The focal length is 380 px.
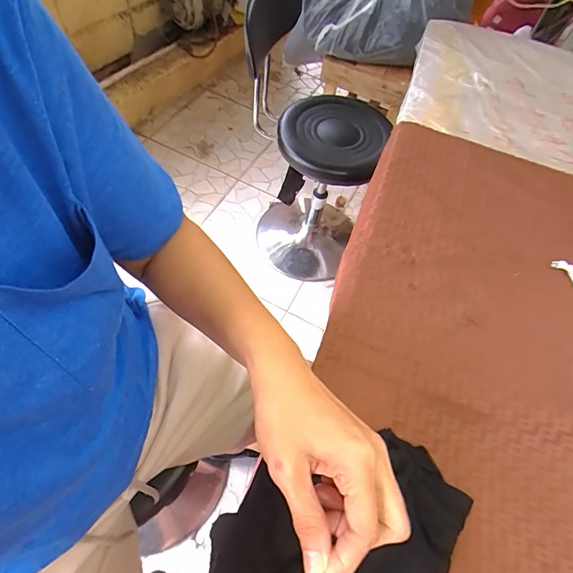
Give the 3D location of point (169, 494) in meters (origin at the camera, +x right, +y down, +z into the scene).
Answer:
(-0.163, 0.290, 0.527)

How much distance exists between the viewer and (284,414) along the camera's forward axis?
0.24m

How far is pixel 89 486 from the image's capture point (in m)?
0.35

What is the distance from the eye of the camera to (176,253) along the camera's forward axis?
0.36 metres

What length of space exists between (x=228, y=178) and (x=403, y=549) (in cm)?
135.8

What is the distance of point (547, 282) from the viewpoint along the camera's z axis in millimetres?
551

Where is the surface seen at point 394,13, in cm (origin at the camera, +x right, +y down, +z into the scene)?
(30.2, -76.1, 105.5)

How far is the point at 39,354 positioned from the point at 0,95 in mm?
163

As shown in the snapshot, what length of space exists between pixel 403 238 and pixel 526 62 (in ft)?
2.55

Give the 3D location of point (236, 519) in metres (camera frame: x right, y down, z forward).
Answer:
(-0.051, 0.239, 0.387)

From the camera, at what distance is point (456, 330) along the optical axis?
0.49 m

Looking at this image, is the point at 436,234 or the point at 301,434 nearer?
the point at 301,434

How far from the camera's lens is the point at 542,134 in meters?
0.76

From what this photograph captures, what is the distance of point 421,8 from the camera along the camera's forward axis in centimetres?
106.2

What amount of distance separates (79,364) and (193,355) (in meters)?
0.20

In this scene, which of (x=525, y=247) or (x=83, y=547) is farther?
(x=525, y=247)

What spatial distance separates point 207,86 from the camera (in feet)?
6.02

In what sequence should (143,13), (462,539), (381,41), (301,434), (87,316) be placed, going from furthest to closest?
(143,13)
(381,41)
(462,539)
(87,316)
(301,434)

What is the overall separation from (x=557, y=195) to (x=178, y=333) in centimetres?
67.7

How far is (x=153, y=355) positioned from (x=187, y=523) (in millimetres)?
649

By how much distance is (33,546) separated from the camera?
1.094 ft

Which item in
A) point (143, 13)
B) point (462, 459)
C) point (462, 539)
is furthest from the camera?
point (143, 13)
